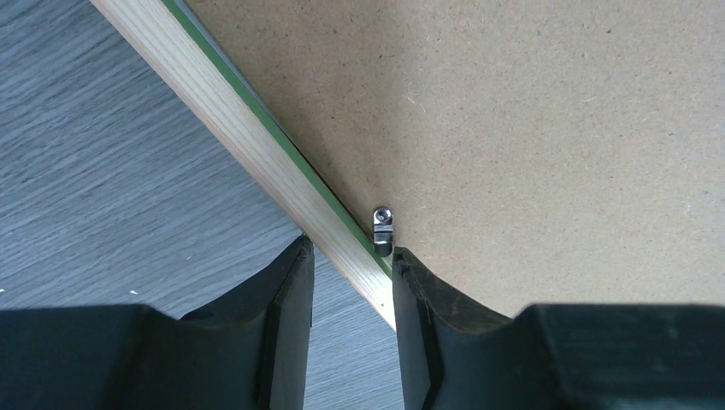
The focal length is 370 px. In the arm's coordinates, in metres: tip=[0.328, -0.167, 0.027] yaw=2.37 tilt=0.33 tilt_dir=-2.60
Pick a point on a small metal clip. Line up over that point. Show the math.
Small metal clip: at (384, 213)
Spot straight below the gripper: (354, 251)
Error right in the image: about 0.012 m
Error up in the image: about 0.016 m
Image right, in the arm's axes = (cos(yaw), sin(yaw)) = (cos(2.37), sin(2.37)) = (-0.717, 0.697)
Image up, in the arm's axes = (-sin(yaw), cos(yaw)) = (-0.697, -0.717)
Move = error right * image right + error up * image up = 0.012 * (-0.717, 0.697) + 0.016 * (-0.697, -0.717) = (-0.020, -0.003) m
New position = tip + move = (0.328, -0.167) + (-0.020, -0.003) = (0.308, -0.170) m
Distance to move = sqrt((-0.020)^2 + (-0.003)^2) = 0.02022 m
Lined up before moving (within 0.02 m)? 0.02022 >= 0.02, so no
